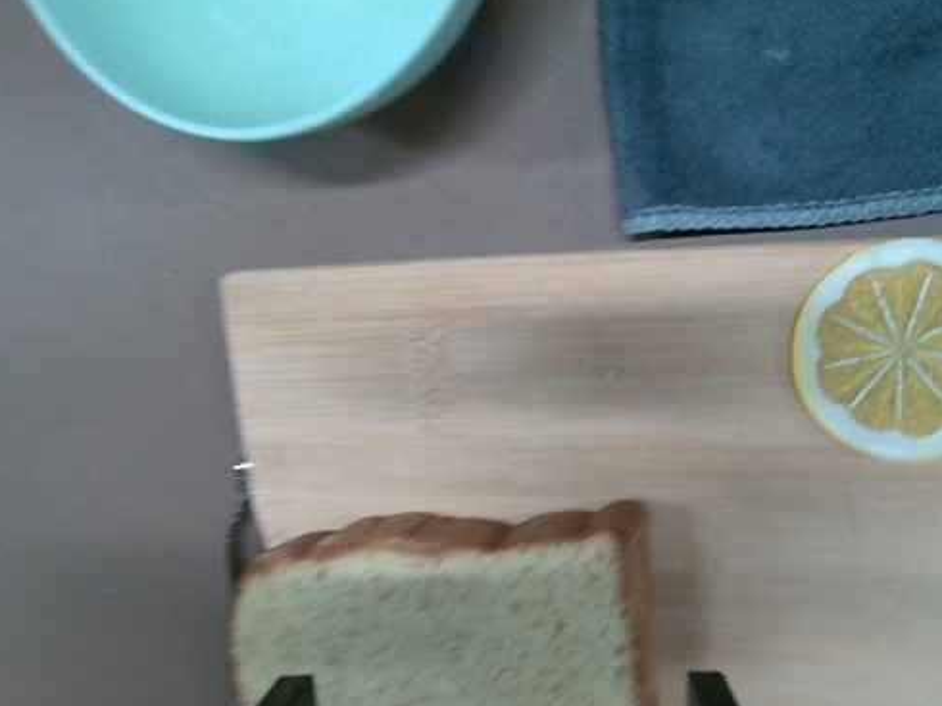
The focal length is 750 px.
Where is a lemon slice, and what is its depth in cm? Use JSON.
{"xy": [914, 341], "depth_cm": 19.4}
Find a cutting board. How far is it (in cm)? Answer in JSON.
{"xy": [858, 591], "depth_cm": 21.6}
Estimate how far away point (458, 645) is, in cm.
23.1
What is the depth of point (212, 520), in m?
0.272
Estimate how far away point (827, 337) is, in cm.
19.9
